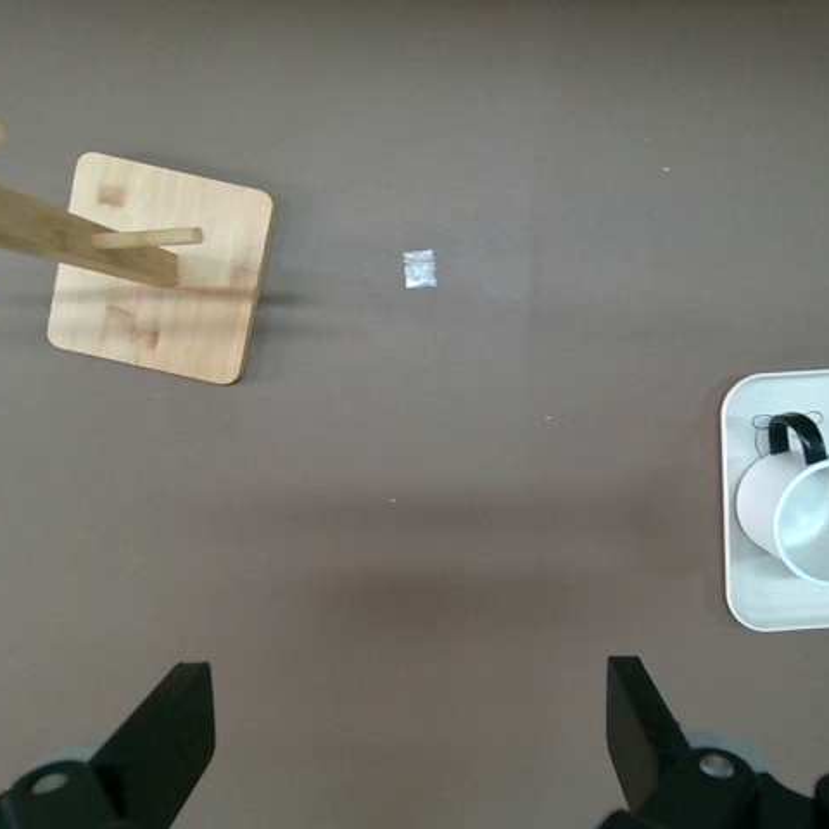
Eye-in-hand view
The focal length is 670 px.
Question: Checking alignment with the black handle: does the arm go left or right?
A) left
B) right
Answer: B

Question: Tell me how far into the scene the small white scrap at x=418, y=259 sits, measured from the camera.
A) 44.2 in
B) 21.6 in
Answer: B

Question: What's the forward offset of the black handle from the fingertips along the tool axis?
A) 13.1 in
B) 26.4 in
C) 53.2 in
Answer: A

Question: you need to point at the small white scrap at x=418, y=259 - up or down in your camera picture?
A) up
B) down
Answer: A

